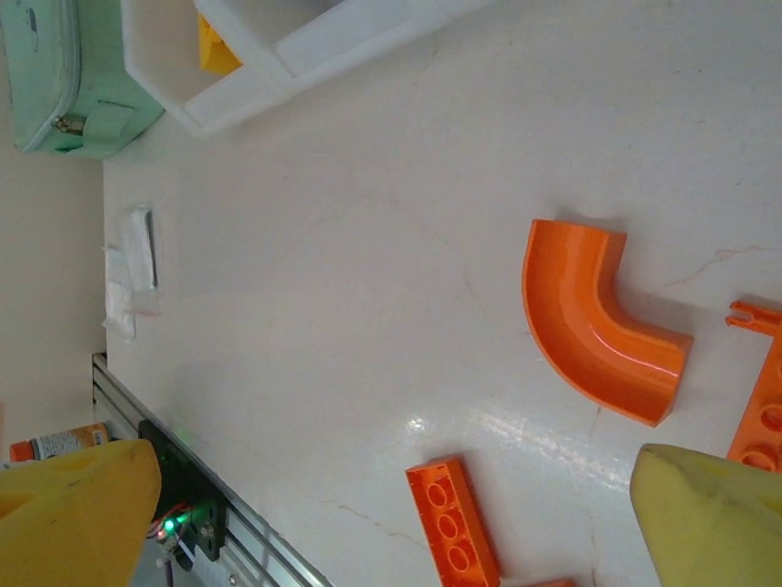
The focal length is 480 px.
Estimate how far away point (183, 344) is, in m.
0.49
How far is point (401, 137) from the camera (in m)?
0.26
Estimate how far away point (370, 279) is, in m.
0.29
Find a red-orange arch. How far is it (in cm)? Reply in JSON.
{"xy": [623, 361], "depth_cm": 18.1}
